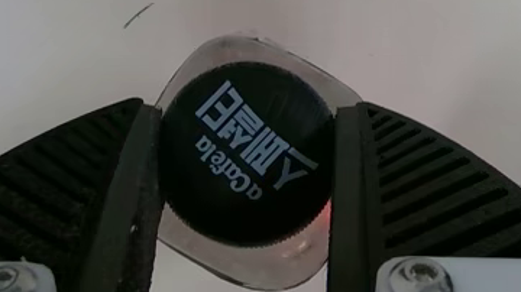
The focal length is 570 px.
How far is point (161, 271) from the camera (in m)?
0.293
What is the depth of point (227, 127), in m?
0.118
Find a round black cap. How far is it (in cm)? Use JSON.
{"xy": [248, 129], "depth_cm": 11.8}
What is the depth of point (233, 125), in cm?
11.8
